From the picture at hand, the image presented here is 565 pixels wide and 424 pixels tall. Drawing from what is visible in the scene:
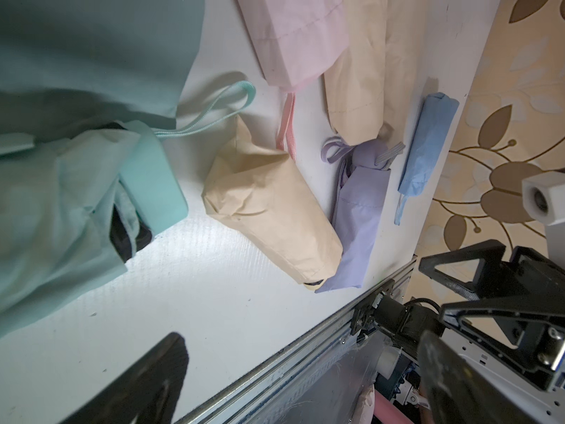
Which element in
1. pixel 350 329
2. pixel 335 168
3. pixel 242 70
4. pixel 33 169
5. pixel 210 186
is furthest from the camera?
pixel 350 329

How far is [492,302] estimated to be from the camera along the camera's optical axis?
0.559 feet

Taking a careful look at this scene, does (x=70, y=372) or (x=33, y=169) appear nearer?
(x=33, y=169)

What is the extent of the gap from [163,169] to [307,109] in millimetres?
141

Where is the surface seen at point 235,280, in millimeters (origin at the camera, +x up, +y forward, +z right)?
(-59, 224, -42)

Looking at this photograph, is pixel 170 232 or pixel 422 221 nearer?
pixel 170 232

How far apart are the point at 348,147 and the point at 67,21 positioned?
8.90 inches

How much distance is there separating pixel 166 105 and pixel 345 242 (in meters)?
0.22

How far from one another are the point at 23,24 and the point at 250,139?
0.328 feet

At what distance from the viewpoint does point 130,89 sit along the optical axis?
124 millimetres

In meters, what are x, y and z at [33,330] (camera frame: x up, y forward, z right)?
(-0.058, 0.137, -0.131)

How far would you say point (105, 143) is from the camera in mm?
100

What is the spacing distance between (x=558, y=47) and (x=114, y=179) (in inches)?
35.10

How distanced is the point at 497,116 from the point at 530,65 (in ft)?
0.40

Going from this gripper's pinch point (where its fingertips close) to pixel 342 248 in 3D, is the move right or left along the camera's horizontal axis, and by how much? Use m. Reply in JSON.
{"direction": "right", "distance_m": 0.060}

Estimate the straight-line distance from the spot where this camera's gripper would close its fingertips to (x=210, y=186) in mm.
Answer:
93

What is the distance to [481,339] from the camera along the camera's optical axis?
17.6 centimetres

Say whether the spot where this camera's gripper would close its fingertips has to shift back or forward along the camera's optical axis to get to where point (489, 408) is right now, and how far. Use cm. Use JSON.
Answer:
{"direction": "back", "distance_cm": 3.9}

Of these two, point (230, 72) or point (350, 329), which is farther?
point (350, 329)

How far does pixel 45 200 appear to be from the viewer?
0.288ft

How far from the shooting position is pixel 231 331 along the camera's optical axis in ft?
0.79

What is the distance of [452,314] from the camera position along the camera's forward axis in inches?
7.18

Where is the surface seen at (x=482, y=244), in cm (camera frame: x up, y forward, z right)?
(-3.3, 23.6, 21.6)

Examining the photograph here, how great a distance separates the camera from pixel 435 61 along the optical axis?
37.4 centimetres

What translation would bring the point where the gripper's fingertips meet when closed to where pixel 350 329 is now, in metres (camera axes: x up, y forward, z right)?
(-0.178, 0.385, 0.134)

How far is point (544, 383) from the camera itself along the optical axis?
155 mm

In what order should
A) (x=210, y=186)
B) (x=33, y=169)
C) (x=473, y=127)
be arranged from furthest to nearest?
(x=473, y=127)
(x=210, y=186)
(x=33, y=169)
